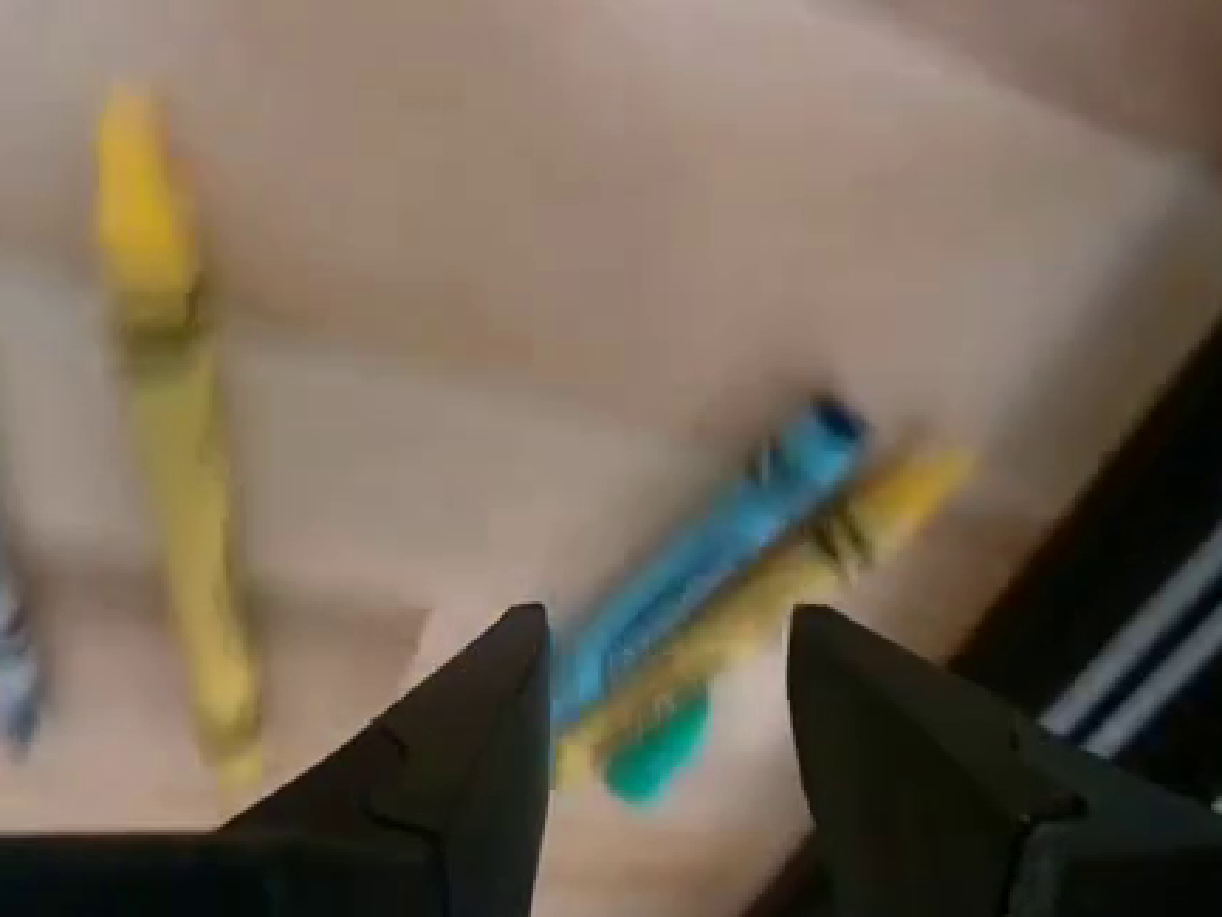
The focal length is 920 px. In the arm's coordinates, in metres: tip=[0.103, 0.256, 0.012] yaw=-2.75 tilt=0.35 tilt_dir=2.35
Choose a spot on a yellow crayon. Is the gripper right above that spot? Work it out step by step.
Yellow crayon: at (162, 334)
Where the gripper would land: (654, 528)
Error right in the picture: about -0.054 m
Error up in the picture: about 0.035 m
Picture right, in the arm's axes = (cos(yaw), sin(yaw)) = (cos(-2.75), sin(-2.75)) = (-0.924, -0.382)
Picture up, in the arm's axes = (-sin(yaw), cos(yaw)) = (0.382, -0.924)
Move = error right * picture right + error up * picture up = -0.054 * (-0.924, -0.382) + 0.035 * (0.382, -0.924) = (0.063, -0.012) m
Target = tip + move = (0.103, 0.256) + (0.063, -0.012) = (0.166, 0.244) m
Distance to move = sqrt(0.063^2 + (-0.012)^2) = 0.064 m
Lined up (within 0.02 m)? 0.064 >= 0.02, so no
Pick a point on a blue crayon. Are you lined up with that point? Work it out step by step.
Blue crayon: at (808, 461)
Where the gripper would land: (654, 528)
Error right in the picture: about 0.019 m
Error up in the picture: about 0.010 m
Picture right, in the arm's axes = (cos(yaw), sin(yaw)) = (cos(-2.75), sin(-2.75)) = (-0.924, -0.382)
Picture up, in the arm's axes = (-sin(yaw), cos(yaw)) = (0.382, -0.924)
Move = error right * picture right + error up * picture up = 0.019 * (-0.924, -0.382) + 0.010 * (0.382, -0.924) = (-0.014, -0.016) m
Target = tip + move = (0.103, 0.256) + (-0.014, -0.016) = (0.089, 0.240) m
Distance to move = sqrt((-0.014)^2 + (-0.016)^2) = 0.021 m
Lined up (within 0.02 m)? 0.021 >= 0.02, so no
